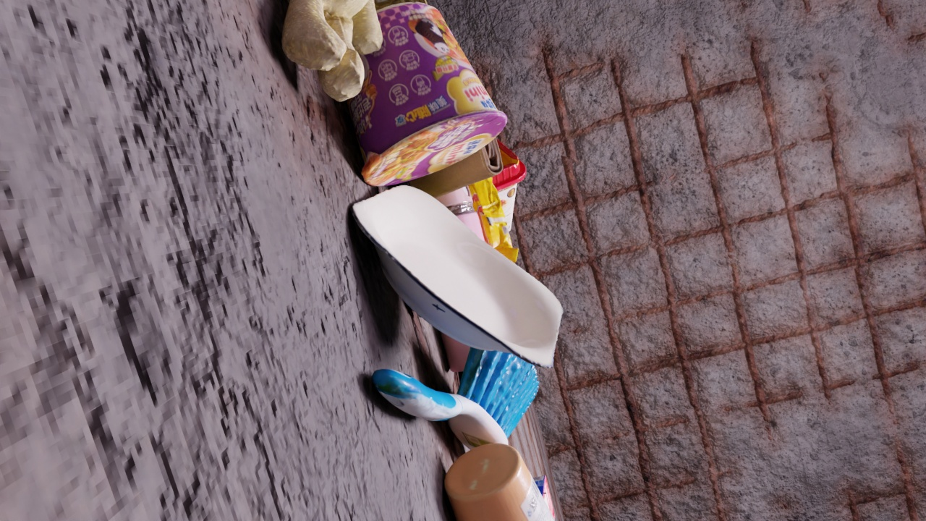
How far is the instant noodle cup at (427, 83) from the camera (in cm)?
48.0
